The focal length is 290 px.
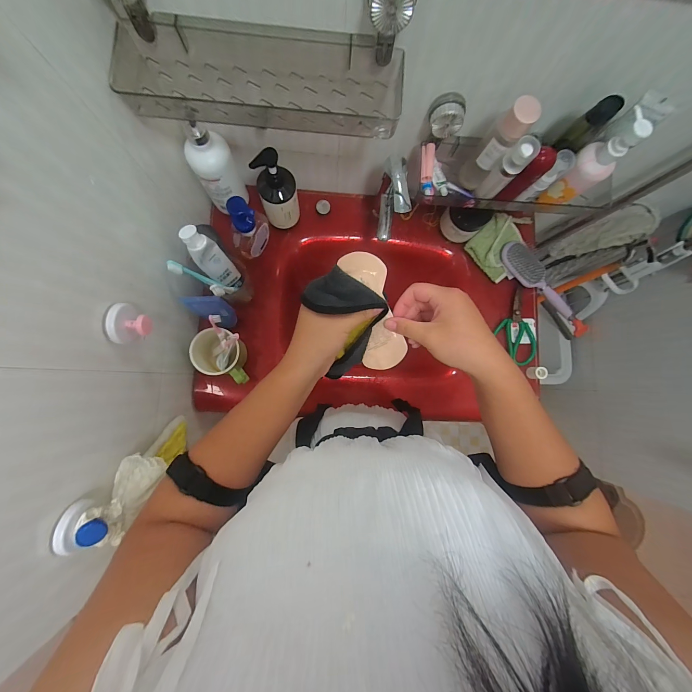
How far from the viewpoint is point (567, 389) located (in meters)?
1.148

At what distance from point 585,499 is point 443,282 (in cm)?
49.9

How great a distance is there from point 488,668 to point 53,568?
1.413 ft

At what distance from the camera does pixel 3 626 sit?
270 mm

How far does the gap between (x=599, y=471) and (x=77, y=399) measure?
1.472 meters

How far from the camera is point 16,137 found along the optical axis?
0.259m

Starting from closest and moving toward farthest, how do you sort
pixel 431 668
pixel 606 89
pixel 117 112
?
pixel 431 668, pixel 117 112, pixel 606 89

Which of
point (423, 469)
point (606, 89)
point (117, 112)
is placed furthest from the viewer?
point (606, 89)

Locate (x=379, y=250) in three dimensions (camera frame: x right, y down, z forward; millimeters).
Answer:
(78, -225, 685)

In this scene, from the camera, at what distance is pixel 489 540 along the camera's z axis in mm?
201

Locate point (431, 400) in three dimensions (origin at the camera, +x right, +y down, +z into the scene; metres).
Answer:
(0.194, 0.124, 0.665)

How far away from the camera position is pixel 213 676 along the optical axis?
146mm

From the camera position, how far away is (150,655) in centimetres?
16.6

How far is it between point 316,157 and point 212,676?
72.1cm

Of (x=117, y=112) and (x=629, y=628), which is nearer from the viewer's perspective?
(x=629, y=628)

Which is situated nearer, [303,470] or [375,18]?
[303,470]

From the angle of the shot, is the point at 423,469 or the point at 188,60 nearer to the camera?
the point at 423,469

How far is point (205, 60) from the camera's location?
408 millimetres

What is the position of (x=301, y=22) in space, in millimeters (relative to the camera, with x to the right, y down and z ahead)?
(-56, -411, 370)

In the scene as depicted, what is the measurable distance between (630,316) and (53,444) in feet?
4.555

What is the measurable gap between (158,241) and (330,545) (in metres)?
0.526

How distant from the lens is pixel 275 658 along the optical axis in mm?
152

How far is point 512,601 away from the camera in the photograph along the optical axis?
0.169m
